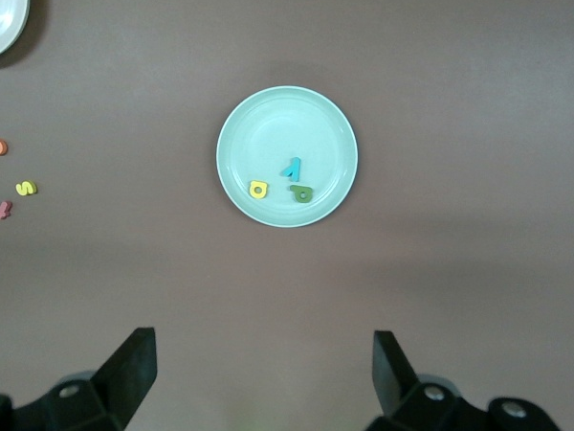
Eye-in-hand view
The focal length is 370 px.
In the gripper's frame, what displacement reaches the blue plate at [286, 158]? right: 6 millimeters; up: 81 millimeters; forward: 390 millimeters
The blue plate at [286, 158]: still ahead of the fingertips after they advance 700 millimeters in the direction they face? no
